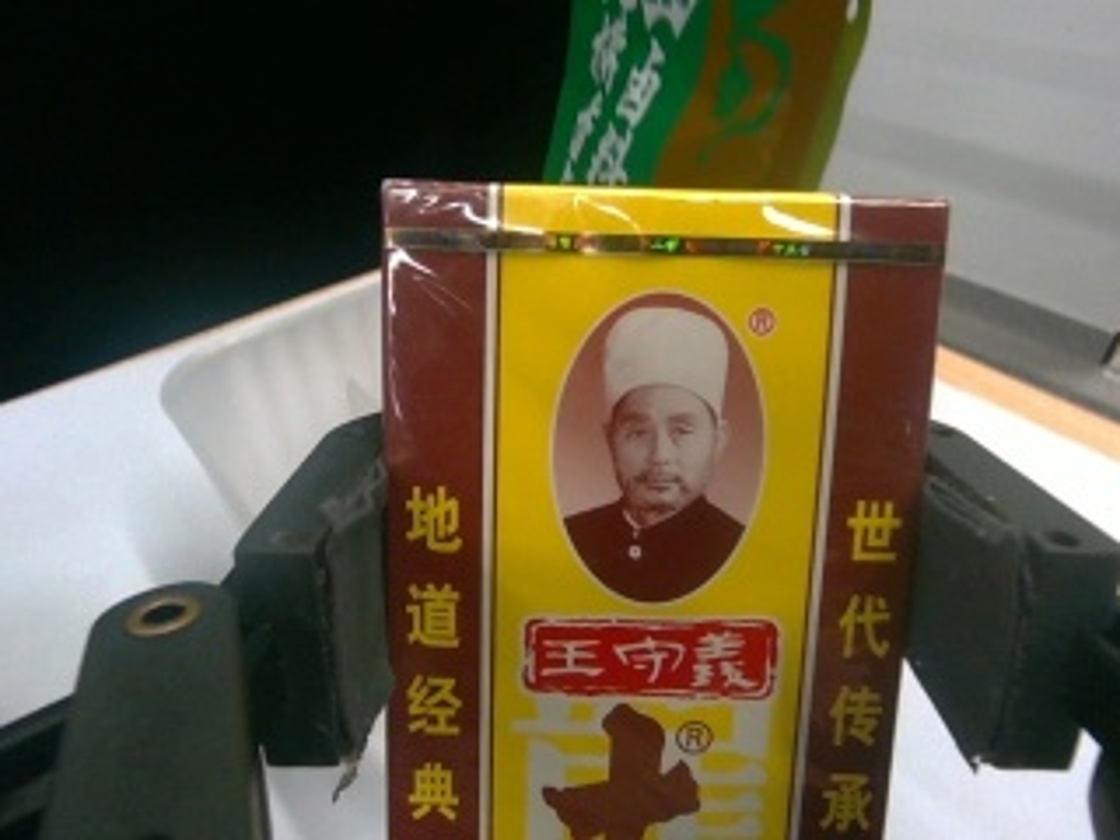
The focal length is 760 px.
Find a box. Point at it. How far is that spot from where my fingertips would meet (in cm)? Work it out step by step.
Where the fingertips would meet: pixel (629, 463), depth ≈ 11.2 cm
Box: pixel (659, 344), depth ≈ 7.8 cm
Forward = object depth − fingertip depth = 7.8 − 11.2 = -3.4 cm
Right of the fingertips ≈ 0.0 cm
Down from the fingertips ≈ -1.4 cm
Straight-line distance = √(forward² + right² + down²) = √((-3.4)² + 0.0² + (-1.4)²) = 3.7 cm
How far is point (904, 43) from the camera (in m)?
1.514
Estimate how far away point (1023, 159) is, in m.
1.451
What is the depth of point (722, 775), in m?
0.085
